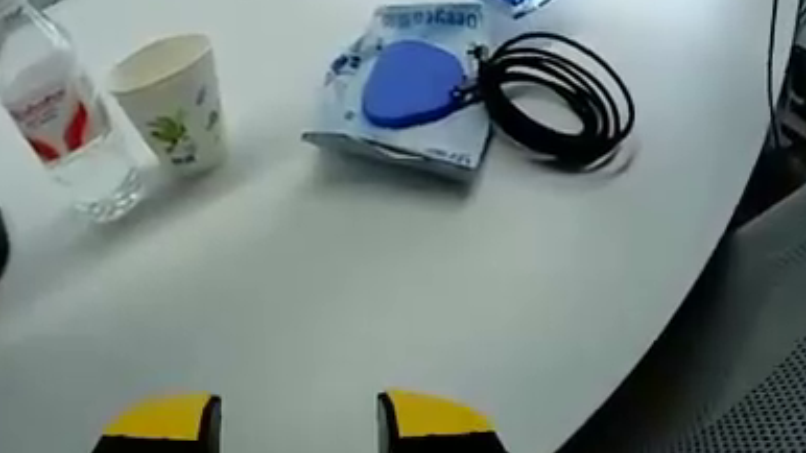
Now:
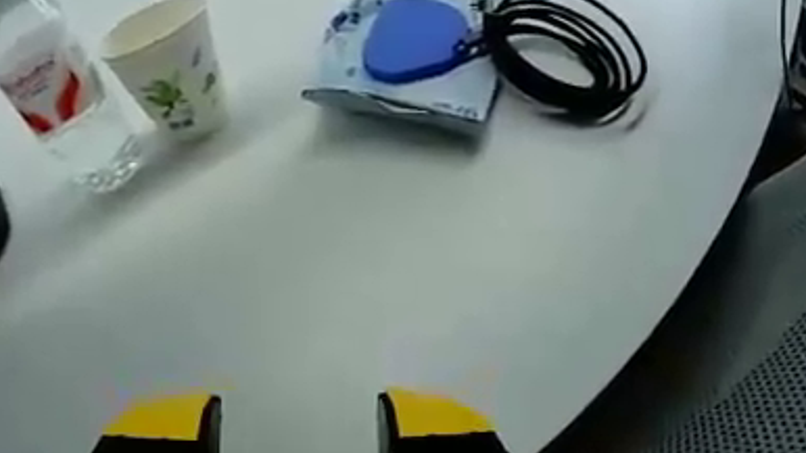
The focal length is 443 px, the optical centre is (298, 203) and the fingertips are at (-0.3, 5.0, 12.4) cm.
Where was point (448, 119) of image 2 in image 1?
[442, 165]
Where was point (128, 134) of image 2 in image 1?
[131, 166]
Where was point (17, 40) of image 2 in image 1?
[29, 68]
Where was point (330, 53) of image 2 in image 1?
[330, 96]
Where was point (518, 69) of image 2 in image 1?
[510, 117]
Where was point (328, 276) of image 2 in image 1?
[324, 310]
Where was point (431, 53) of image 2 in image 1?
[427, 99]
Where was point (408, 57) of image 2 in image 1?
[405, 103]
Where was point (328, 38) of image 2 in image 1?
[329, 81]
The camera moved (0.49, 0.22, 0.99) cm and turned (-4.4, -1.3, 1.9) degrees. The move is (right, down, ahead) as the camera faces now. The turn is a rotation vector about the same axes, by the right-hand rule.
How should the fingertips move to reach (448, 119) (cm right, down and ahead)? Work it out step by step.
Same point in image 1: (442, 165)
Lens distortion: small
Corrected for the turn = (442, 165) rotated by (4.4, 1.3, -1.9) degrees = (453, 125)
Disparity in y = 125 - 119 = 6 px, too small to triangulate
Depth ≈ 22.3 cm
Right of the camera ≈ 8.0 cm
Down from the camera ≈ -4.4 cm
From the fingertips = (right, down, depth) - fingertips = (8.0, -4.4, 22.3) - (-0.3, 5.0, 12.4) = (8.3, -9.4, 9.9) cm
Between the fingers? no
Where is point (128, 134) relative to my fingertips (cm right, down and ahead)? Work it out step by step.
Same point in image 1: (131, 166)
Lens distortion: too large to triangulate
Depth ≈ 27.4 cm
Right of the camera ≈ -11.2 cm
Down from the camera ≈ -4.5 cm
From the fingertips = (right, down, depth) - fingertips = (-11.2, -4.5, 27.4) - (-0.3, 5.0, 12.4) = (-10.9, -9.5, 15.0) cm
Between the fingers? no
